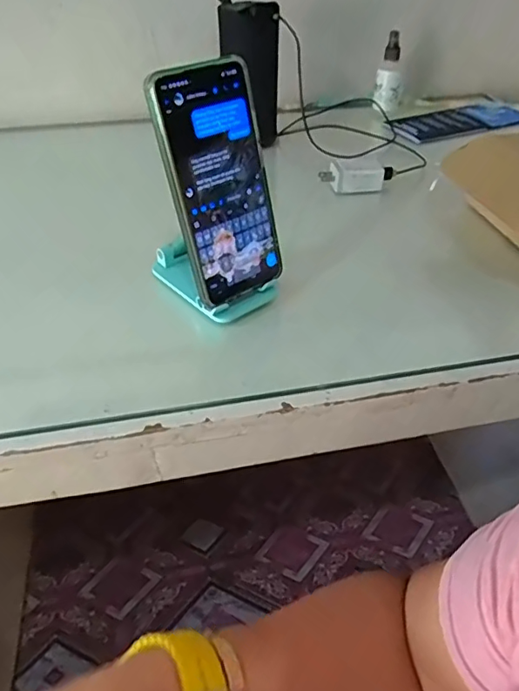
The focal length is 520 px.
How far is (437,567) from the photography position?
0.340 meters

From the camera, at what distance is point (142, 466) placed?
0.369 m

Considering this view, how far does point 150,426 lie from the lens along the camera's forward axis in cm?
35.5

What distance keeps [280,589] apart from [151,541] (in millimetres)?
283

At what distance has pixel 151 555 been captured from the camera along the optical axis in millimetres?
1062

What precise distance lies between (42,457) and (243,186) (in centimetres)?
24.2

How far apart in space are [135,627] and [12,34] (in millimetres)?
993

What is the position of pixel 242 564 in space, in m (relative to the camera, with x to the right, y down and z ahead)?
(-0.034, 0.436, 1.041)

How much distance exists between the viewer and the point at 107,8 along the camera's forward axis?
0.714 meters

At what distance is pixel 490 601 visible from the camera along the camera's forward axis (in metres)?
0.240

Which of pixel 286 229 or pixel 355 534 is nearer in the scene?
pixel 286 229

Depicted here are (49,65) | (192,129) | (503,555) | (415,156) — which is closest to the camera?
(503,555)

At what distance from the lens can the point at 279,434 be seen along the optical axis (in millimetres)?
381

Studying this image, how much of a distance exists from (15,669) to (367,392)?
882mm

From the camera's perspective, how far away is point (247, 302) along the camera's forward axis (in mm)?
436

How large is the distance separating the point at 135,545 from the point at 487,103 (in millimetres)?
1046

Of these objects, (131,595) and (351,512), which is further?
(351,512)

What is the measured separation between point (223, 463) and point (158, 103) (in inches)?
10.02

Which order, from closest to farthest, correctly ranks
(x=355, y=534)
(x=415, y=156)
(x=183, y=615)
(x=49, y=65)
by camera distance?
(x=415, y=156) → (x=49, y=65) → (x=183, y=615) → (x=355, y=534)

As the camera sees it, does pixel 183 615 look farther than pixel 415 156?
Yes

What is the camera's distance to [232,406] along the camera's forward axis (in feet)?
1.191

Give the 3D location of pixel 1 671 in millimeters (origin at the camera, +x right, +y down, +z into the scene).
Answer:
(-418, 528, 846)

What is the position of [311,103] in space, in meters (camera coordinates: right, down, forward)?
(0.087, -0.407, 0.880)
